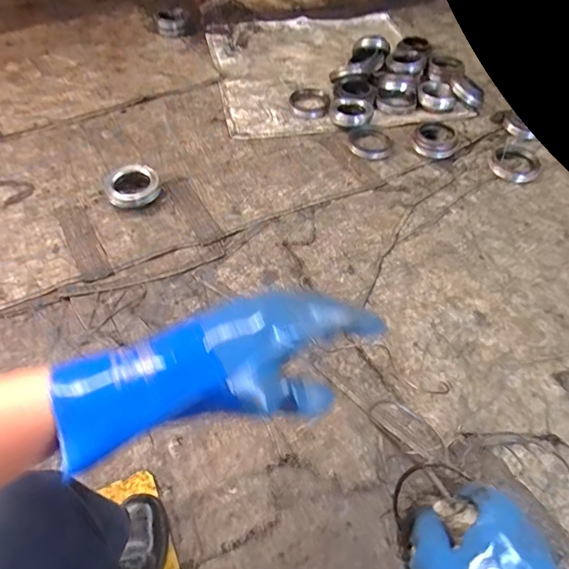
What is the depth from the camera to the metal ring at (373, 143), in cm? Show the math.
Edge pixels: (347, 143), (393, 143)
True size across the view: about 15.5 cm
Size in the image = 393 - 347 = 46 px
Focal length: about 440 px
Depth = focal length * true size / size in the image = 440 * 15.5 / 46 = 148.3 cm
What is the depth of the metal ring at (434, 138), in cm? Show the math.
Edge pixels: (410, 141), (458, 141)
True size across the view: about 16.0 cm
Size in the image = 458 - 410 = 48 px
Depth = focal length * true size / size in the image = 440 * 16.0 / 48 = 146.7 cm
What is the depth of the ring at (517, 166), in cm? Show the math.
Edge pixels: (488, 163), (540, 163)
True size across the view: about 17.1 cm
Size in the image = 540 - 488 = 52 px
Depth = focal length * true size / size in the image = 440 * 17.1 / 52 = 144.7 cm
